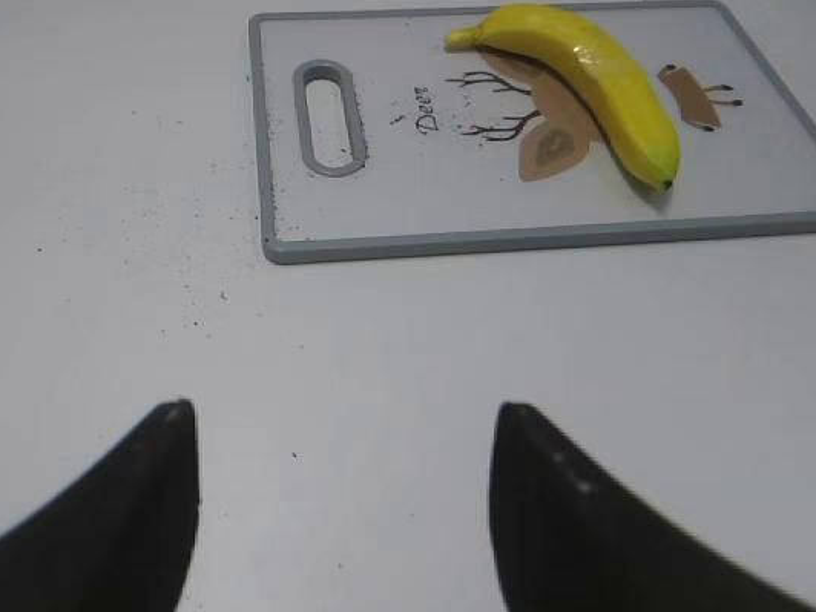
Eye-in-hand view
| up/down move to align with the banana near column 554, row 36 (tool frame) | up 0.036 m |
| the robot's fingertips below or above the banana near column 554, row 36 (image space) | below |
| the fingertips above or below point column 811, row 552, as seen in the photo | above |
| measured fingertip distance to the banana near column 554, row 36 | 0.433 m |
